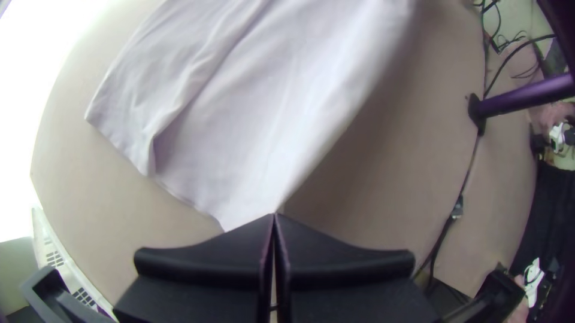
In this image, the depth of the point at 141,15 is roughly 0.22 m.
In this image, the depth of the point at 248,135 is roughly 0.21 m.
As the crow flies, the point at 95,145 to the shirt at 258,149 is 0.25 m.
